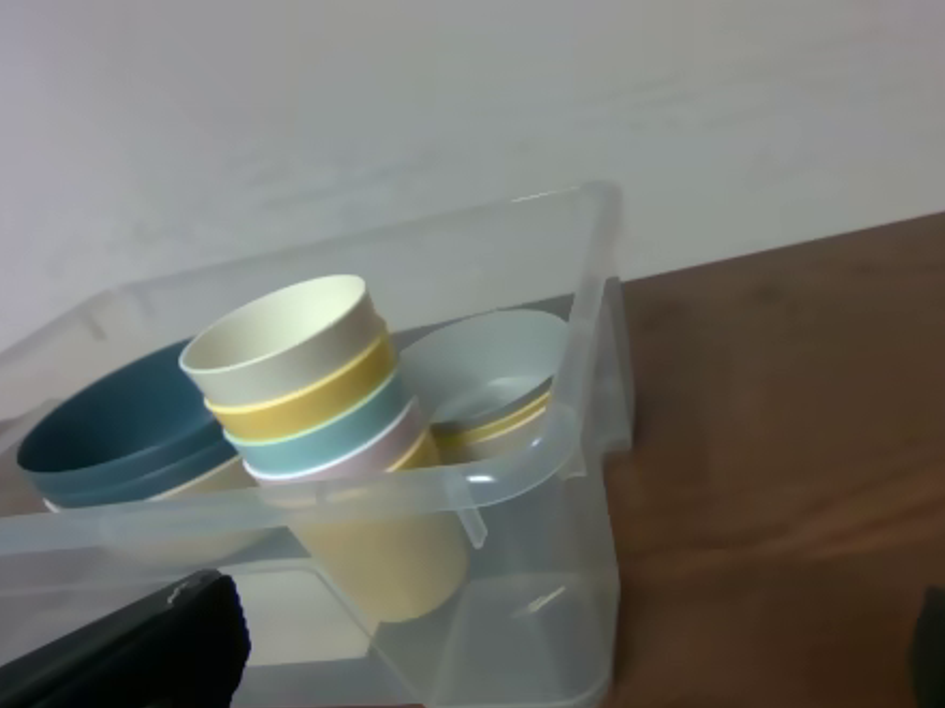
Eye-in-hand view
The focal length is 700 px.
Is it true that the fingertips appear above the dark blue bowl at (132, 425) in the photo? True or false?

false

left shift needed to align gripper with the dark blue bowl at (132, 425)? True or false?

true

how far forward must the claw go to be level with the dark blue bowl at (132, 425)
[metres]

0.310 m

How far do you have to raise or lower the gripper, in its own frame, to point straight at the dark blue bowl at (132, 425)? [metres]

0.133 m down

